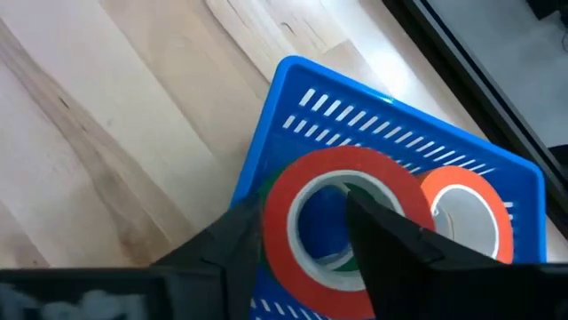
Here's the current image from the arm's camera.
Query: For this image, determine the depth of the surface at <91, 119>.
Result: 14.6 centimetres or so.
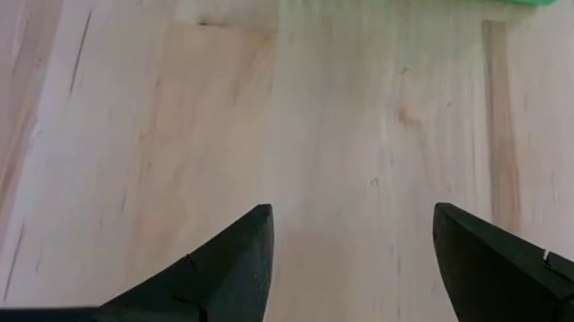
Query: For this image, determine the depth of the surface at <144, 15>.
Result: 16.9 centimetres or so.
